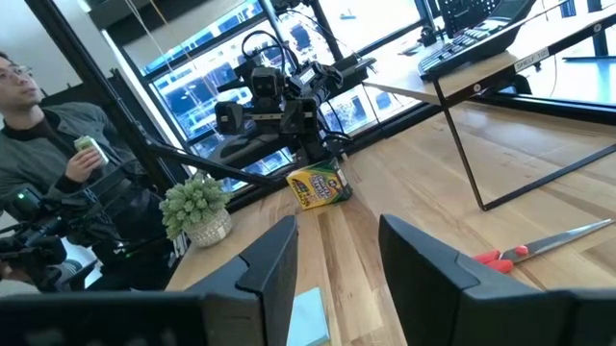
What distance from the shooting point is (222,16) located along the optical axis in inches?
133.46

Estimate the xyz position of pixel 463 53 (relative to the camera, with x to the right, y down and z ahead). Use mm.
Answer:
(179, -147, 374)

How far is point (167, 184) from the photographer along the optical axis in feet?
2.400

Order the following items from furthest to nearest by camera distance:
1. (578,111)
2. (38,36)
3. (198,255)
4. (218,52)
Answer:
(218,52)
(38,36)
(198,255)
(578,111)

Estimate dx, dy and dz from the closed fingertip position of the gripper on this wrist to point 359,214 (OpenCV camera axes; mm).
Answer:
(59, 45, 383)

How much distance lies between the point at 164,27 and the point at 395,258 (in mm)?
3998

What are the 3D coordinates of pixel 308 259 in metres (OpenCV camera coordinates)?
(-0.009, 0.121, 0.446)

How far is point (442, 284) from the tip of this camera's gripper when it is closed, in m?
0.047

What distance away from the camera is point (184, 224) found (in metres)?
0.602

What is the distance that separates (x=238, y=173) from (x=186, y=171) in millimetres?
124

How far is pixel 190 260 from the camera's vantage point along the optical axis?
633 mm

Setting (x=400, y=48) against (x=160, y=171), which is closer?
(x=160, y=171)

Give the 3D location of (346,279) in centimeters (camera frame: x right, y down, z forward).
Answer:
(3.8, 12.5, 37.3)

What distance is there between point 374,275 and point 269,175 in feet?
1.645

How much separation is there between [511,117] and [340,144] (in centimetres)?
35.9

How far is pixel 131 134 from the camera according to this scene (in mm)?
693

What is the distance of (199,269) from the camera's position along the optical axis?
580 millimetres

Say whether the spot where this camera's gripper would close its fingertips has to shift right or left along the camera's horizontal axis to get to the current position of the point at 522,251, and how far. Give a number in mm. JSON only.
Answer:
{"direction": "right", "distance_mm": 183}

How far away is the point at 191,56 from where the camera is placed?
3.408 metres

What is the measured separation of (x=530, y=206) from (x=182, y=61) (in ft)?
12.219

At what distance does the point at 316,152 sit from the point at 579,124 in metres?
0.486

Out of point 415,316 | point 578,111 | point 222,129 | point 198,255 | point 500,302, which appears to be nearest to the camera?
point 500,302

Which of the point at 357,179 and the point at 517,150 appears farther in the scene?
the point at 357,179

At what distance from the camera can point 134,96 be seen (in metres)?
3.041

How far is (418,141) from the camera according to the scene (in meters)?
0.641

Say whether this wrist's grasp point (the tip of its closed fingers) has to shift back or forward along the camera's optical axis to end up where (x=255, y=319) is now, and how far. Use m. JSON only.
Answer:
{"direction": "back", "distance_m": 0.057}

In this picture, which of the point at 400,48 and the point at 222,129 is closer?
the point at 222,129
